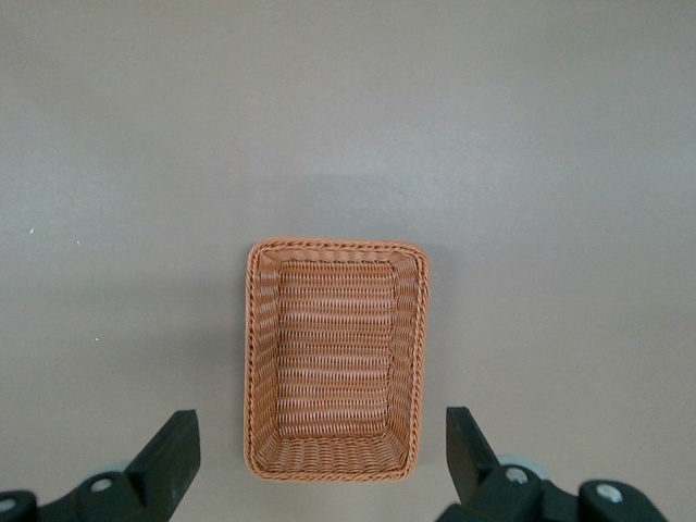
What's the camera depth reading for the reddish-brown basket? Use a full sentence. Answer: The distance from the camera to the reddish-brown basket is 63.0 centimetres.
